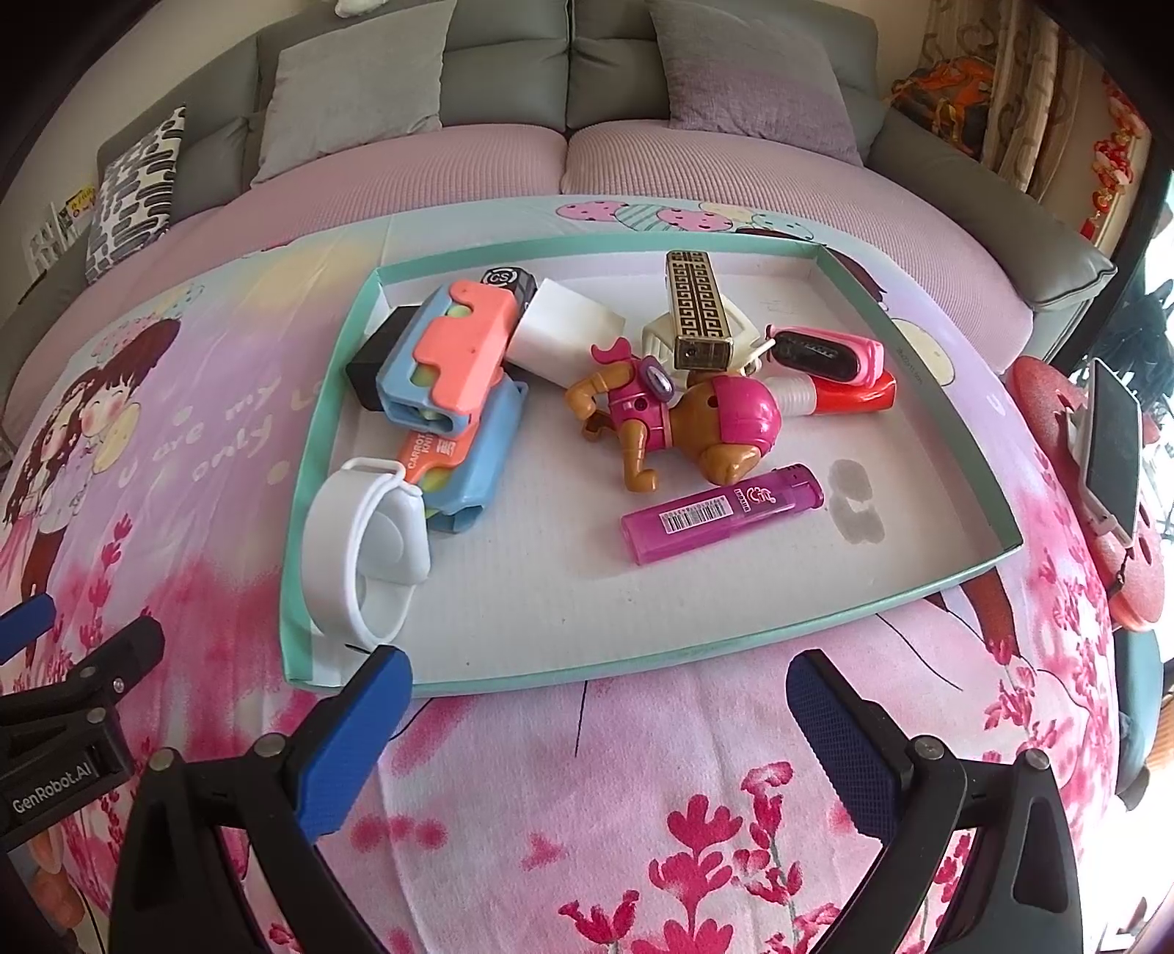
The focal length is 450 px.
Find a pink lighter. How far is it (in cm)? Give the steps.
Location: (682, 525)
Endpoints: (715, 489), (729, 535)
Span in the image = √((729 − 715)² + (535 − 489)²) = 48 px
True span ≈ 1.8 cm
Depth = focal length × true span / span in the image = 450 × 1.8 / 48 = 16.9 cm
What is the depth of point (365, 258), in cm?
27.7
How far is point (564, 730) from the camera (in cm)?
13.3
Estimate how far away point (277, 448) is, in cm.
18.8
